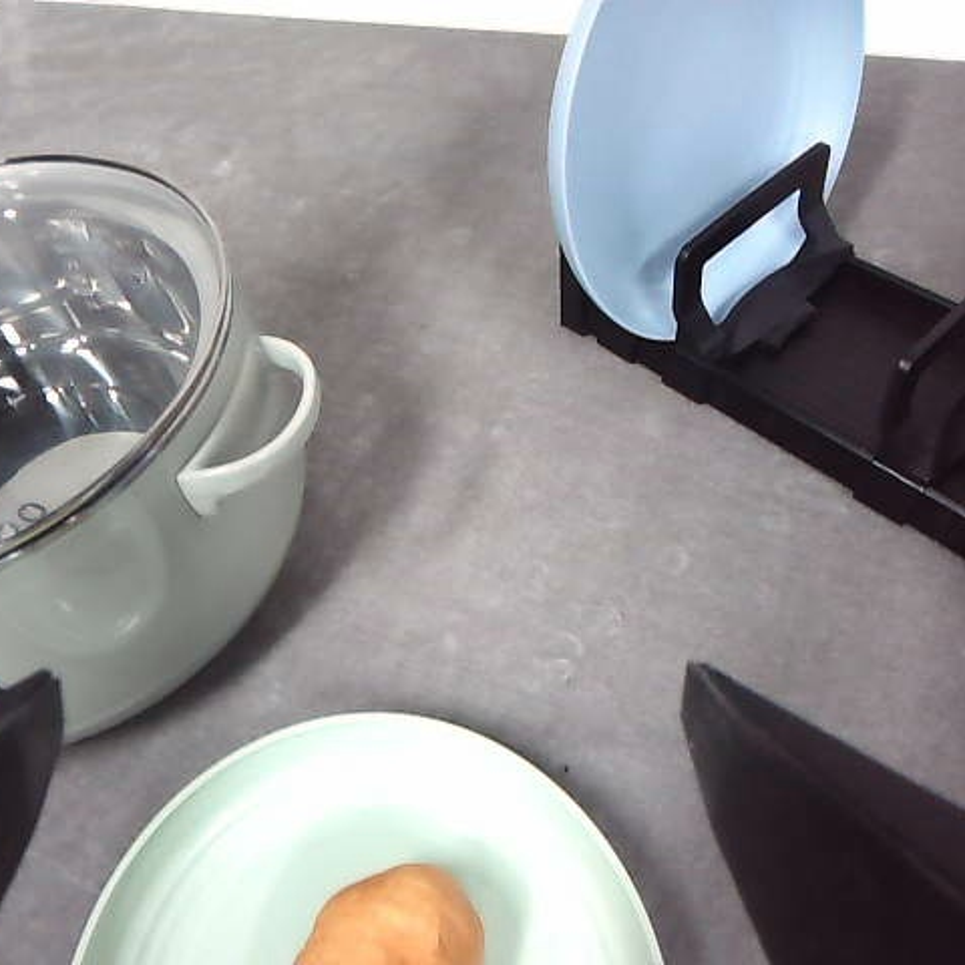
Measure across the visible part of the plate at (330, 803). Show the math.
True size ≈ 16.8 cm
Edge pixels: (137, 839), (604, 839)
Size in pixels = 604 - 137 = 467 px
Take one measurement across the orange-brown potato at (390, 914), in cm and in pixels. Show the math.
True size ≈ 4.9 cm
Edge pixels: (320, 914), (475, 914)
Size in pixels = 475 - 320 = 155 px
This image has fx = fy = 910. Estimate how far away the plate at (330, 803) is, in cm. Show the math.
Depth = focal length × true size / size in pixels = 910 × 16.8 / 467 = 32.7 cm
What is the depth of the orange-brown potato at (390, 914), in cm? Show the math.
Depth = focal length × true size / size in pixels = 910 × 4.9 / 155 = 28.8 cm
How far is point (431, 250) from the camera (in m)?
0.556
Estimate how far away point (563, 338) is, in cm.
49.3
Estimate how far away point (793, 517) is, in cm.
40.4
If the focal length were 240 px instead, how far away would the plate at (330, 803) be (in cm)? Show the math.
Depth = focal length × true size / size in pixels = 240 × 16.8 / 467 = 8.6 cm
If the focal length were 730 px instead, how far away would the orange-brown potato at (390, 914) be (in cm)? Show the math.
Depth = focal length × true size / size in pixels = 730 × 4.9 / 155 = 23.1 cm
